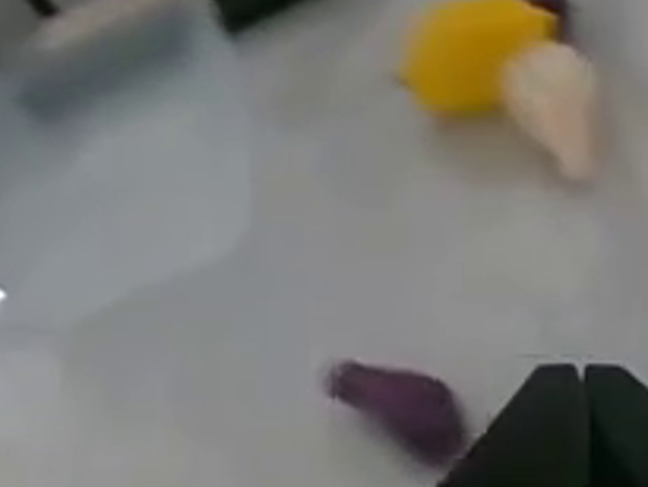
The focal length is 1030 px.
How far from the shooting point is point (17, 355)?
0.48 m

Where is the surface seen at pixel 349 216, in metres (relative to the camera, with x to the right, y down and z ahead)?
(0.013, -0.012, 0.446)

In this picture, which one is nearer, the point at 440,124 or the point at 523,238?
the point at 523,238

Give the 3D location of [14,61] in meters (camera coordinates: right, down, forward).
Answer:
(-0.165, -0.099, 0.588)

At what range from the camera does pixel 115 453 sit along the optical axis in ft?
1.31

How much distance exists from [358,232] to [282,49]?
201 millimetres

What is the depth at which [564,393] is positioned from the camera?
0.304 ft

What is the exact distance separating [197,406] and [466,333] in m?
0.11

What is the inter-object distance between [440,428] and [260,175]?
0.22m

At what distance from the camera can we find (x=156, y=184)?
1.453 ft

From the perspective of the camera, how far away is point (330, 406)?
1.198 ft

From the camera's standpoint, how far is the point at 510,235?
38.7 cm

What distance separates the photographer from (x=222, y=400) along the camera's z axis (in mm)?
395

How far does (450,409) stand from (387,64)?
0.855 ft

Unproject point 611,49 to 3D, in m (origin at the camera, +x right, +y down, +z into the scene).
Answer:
(0.131, -0.088, 0.450)

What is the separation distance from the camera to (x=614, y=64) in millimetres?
440

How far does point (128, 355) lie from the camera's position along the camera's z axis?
1.455 ft

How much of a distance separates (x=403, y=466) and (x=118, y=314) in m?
0.18

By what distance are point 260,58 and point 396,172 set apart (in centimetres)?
17.9
